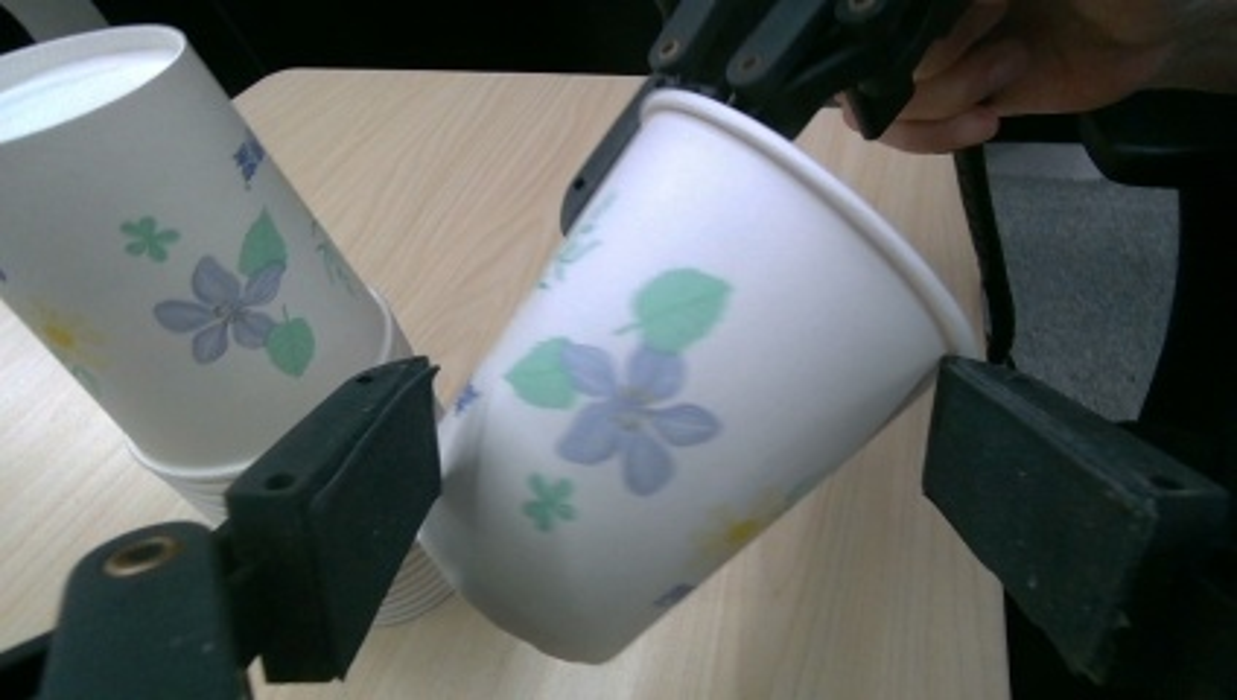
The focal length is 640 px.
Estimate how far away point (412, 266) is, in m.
0.362
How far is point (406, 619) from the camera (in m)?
0.221
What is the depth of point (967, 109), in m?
0.181
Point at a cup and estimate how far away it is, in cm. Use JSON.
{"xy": [736, 328], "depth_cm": 9.9}
